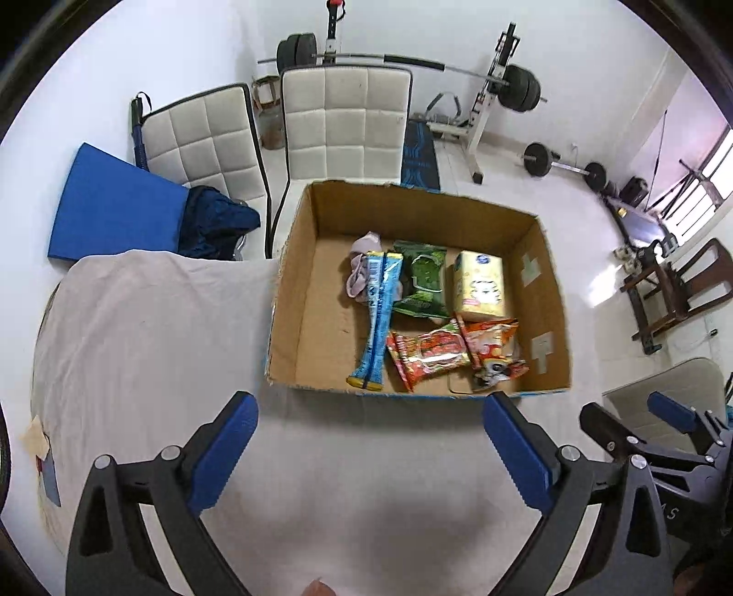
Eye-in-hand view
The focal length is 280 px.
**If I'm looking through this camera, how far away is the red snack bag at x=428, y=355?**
0.329 m

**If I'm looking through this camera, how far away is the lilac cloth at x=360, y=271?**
0.352 m

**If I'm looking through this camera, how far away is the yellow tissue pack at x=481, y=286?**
0.344 m

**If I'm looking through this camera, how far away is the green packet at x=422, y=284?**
0.342 m

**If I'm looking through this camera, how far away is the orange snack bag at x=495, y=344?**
0.310 m

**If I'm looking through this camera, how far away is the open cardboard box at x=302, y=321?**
0.359 m

